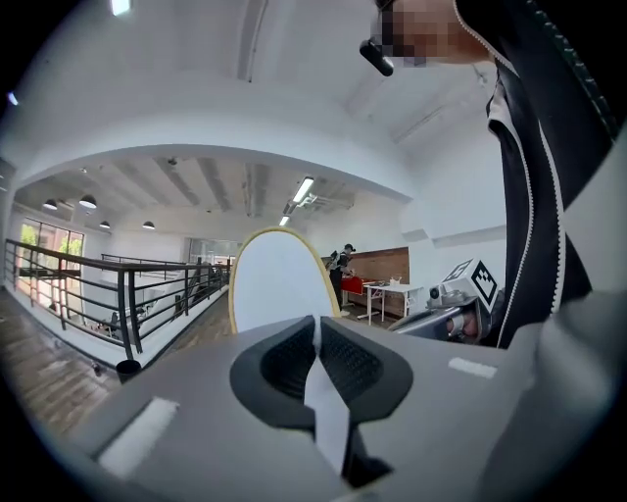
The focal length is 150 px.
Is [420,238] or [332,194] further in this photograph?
[332,194]

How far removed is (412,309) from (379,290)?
2.331 feet

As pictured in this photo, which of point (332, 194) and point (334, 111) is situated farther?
point (332, 194)

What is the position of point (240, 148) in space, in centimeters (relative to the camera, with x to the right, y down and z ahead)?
(-71.3, -93.1, 116.0)

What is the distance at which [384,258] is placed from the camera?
3069 mm

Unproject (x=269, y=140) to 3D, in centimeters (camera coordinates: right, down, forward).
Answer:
(-47.0, -108.9, 129.0)

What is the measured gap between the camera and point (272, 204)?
5331 millimetres

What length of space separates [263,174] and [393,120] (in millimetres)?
3139

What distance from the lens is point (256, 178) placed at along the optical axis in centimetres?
368.2

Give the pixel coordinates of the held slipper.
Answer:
(277,280)

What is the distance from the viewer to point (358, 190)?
3826 mm

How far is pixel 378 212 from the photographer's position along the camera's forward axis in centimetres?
315.2

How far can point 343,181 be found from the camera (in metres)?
1.773

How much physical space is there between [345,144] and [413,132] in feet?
4.389

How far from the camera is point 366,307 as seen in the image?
11.106 feet

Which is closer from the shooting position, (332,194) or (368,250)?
(368,250)

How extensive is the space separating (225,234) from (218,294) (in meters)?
2.490

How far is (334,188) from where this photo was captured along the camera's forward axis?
12.592 ft
